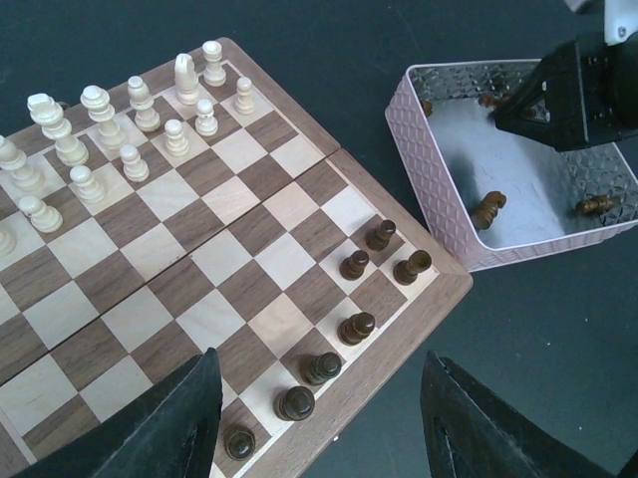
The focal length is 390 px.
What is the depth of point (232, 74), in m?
0.315
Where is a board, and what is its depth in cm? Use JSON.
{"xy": [220, 251], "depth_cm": 25.5}
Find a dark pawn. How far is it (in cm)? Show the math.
Pixel: (357, 328)
Endpoints: (350, 317), (364, 339)
Apparent size = √((364 - 350)² + (339 - 317)²) = 26 px
Actual size ≈ 1.5 cm
Depth = focal length × actual size / apparent size = 390 × 1.5 / 26 = 22.5 cm
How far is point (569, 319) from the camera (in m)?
0.313
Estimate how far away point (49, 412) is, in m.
0.204
